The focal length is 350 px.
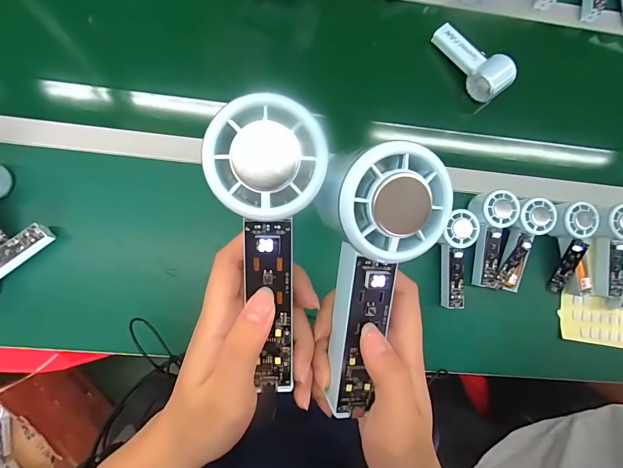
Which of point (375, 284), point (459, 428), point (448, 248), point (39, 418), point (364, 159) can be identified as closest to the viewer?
point (364, 159)

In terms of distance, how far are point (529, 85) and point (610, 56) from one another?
191mm

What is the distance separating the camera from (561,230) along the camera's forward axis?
55.9 cm

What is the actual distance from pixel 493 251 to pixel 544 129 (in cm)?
78.7

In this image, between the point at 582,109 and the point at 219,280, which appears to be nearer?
the point at 219,280

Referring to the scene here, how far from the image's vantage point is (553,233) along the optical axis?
57.3cm

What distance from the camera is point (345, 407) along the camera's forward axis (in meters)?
0.203

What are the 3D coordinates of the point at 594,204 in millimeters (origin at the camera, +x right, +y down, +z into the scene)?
(456, -47, 567)

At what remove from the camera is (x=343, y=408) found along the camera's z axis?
203mm

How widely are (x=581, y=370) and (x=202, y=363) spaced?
2.216ft

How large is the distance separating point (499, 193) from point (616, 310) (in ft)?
0.996

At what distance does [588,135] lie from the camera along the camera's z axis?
101.5 centimetres

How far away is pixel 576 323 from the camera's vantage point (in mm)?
590

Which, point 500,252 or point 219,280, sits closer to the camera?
point 219,280

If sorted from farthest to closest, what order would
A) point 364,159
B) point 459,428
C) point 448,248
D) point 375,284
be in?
point 459,428 → point 448,248 → point 375,284 → point 364,159

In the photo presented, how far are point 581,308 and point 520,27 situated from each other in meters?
0.767

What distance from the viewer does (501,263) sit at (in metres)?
0.557

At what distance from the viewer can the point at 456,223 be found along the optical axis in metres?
0.529

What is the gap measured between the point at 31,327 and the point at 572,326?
86.8cm

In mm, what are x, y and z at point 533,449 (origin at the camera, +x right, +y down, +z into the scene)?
(335, 326, 534)

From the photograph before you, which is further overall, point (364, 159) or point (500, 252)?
point (500, 252)

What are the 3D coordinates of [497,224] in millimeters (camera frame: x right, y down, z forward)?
(285, -15, 541)

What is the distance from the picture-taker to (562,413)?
598 mm
